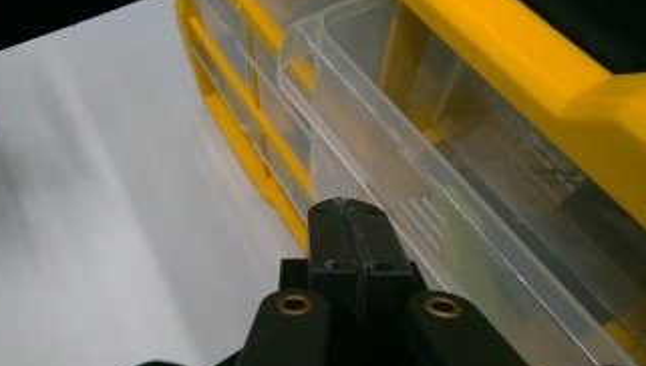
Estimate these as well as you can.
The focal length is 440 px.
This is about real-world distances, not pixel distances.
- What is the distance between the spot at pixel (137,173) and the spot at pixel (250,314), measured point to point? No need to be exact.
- 7 in.
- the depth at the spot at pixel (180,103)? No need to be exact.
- 19 in.
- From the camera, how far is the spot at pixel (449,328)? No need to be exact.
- 3 in.
